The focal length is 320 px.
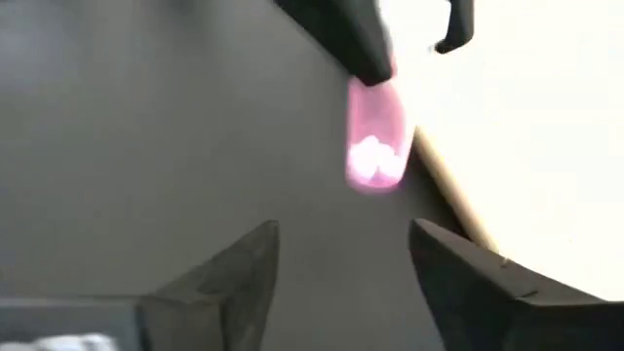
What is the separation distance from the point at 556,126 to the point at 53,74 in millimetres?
483

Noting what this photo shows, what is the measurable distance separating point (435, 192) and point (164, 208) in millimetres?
224

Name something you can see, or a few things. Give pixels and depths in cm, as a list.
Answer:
- pills (374,167): 11.6 cm
- held bottle (374,141): 10.9 cm

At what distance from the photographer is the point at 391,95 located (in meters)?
0.097

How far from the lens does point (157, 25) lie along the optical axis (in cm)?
37.4

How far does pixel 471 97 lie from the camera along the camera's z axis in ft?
0.832

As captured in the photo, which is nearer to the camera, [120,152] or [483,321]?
[483,321]

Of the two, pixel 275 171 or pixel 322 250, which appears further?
pixel 275 171

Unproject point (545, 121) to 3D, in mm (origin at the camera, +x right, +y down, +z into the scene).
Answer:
(179, -43, 241)

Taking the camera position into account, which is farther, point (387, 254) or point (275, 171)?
point (275, 171)

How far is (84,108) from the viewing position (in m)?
0.314

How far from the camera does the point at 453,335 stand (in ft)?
0.257

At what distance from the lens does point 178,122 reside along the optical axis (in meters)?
0.302

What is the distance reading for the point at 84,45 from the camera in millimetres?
359

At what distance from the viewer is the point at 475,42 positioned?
0.286 m

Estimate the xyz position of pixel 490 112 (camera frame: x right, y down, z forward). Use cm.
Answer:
(13.9, -5.1, 24.6)

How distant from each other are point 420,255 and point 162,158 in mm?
255

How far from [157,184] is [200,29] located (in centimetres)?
20.6
